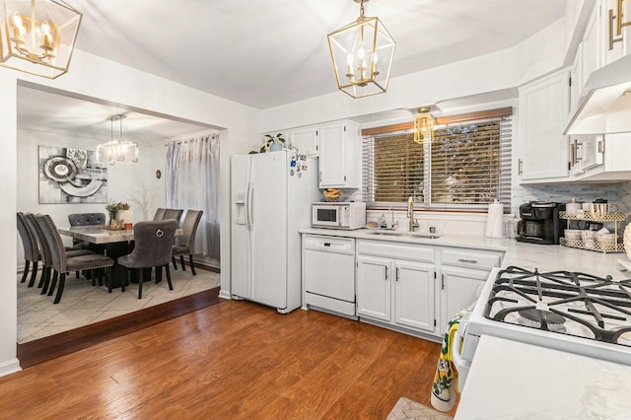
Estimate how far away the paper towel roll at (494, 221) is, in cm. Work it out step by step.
Edges: (494, 199), (494, 238)
Actual span ≈ 34.2 cm
Span in pixels = 238 - 199 = 39 px
Focal length ≈ 320 px
Depth = focal length · actual span / span in pixels = 320 · 34.2 / 39 = 280.6 cm
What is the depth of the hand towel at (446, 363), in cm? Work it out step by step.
Edges: (461, 310), (442, 412)
Actual span ≈ 36.7 cm
Span in pixels = √((461 - 442)² + (412 - 310)²) = 104 px
Depth = focal length · actual span / span in pixels = 320 · 36.7 / 104 = 112.9 cm
